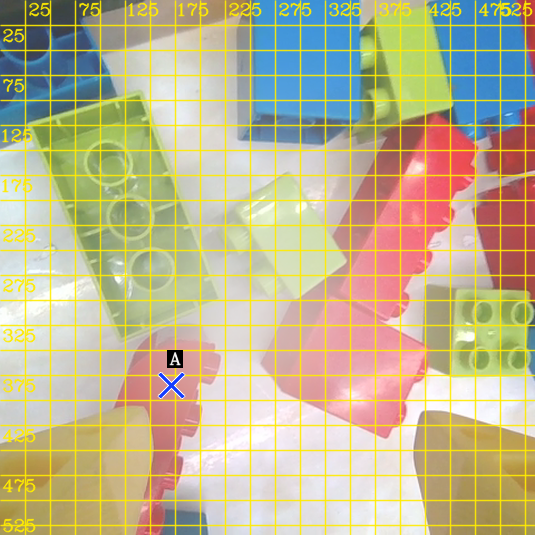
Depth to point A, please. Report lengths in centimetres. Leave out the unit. 11.8
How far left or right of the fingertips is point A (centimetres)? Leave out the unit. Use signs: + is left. 3.0
